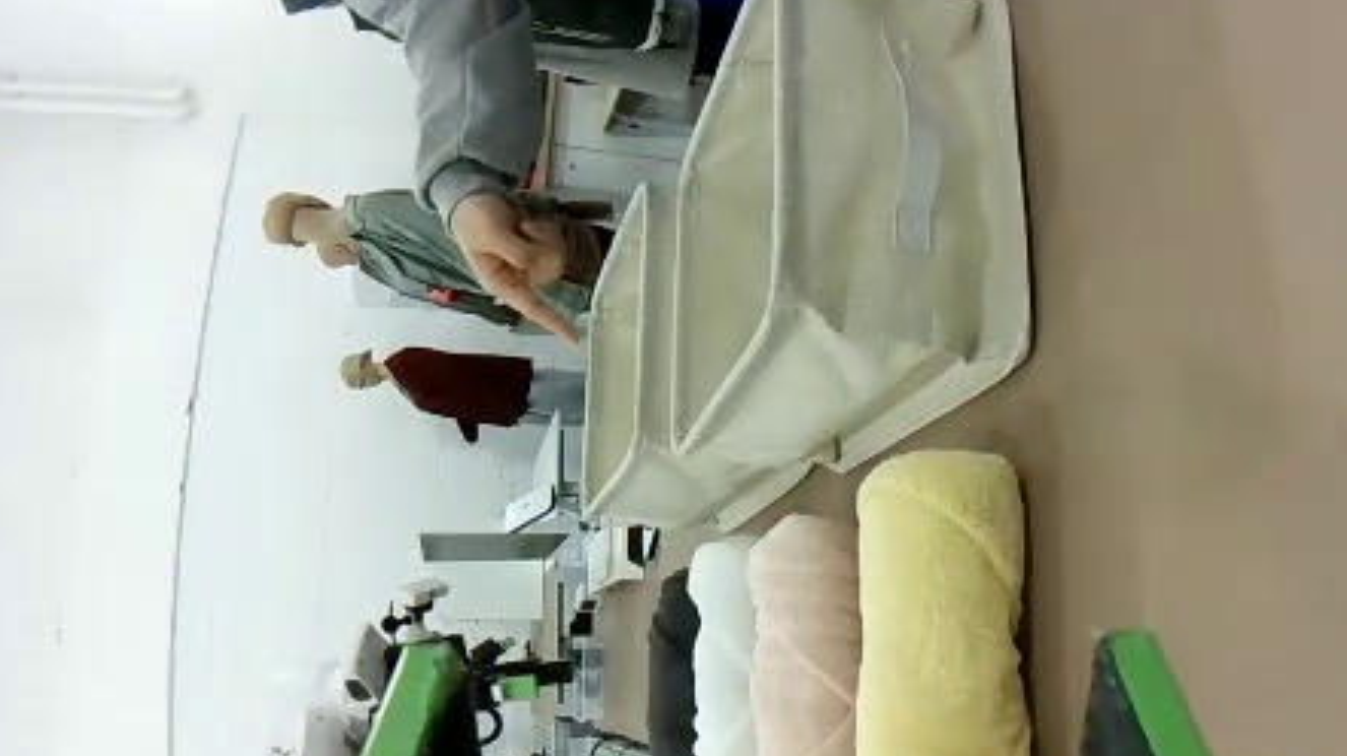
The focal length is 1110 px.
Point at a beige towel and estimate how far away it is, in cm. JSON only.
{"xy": [803, 568], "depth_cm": 65.6}
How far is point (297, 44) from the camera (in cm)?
486.6
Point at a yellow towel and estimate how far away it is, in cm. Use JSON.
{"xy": [943, 708], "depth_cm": 46.3}
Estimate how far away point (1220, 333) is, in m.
0.393
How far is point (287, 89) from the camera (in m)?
5.235
